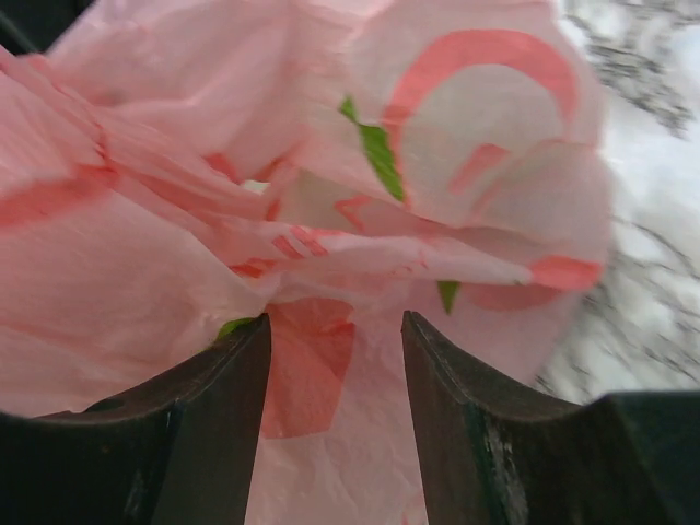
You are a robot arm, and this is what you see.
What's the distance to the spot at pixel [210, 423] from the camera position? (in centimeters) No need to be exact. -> 8cm
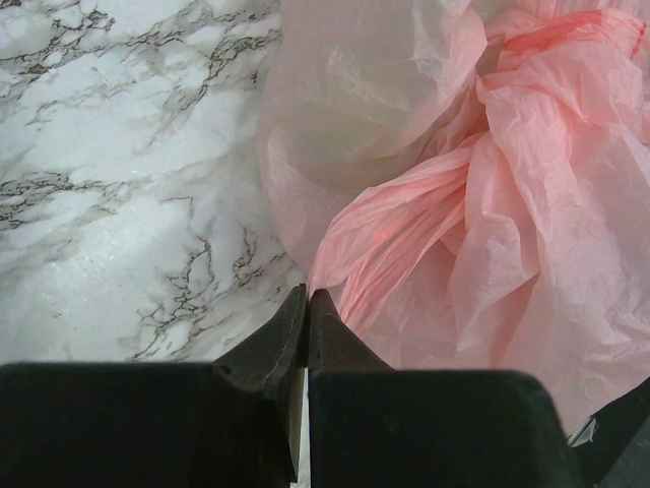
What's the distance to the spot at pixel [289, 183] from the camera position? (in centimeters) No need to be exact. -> 22cm
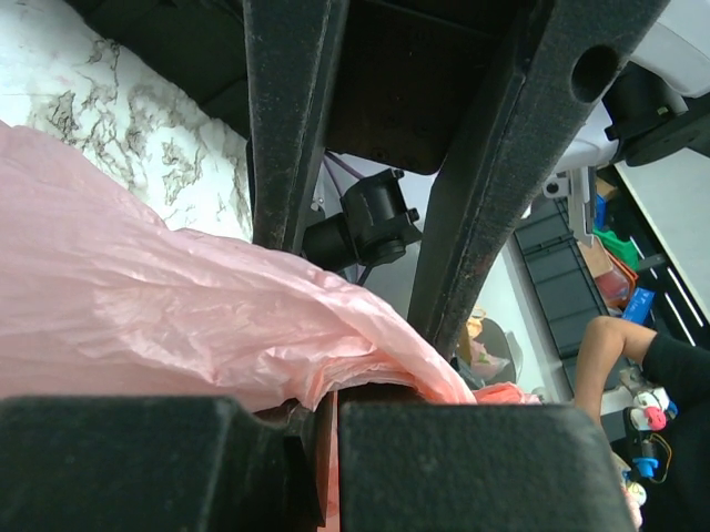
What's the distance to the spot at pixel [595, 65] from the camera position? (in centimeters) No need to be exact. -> 8cm
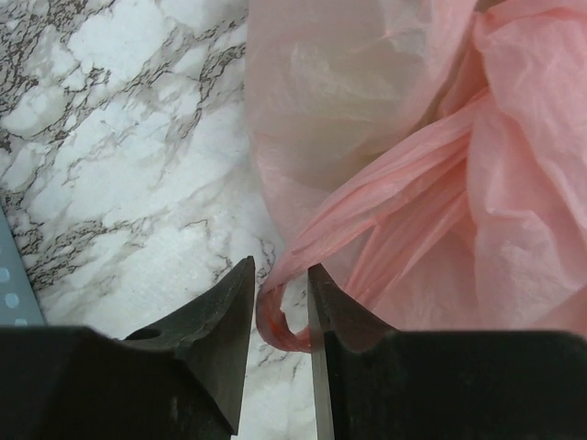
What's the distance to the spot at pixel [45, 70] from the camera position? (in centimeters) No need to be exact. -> 21cm
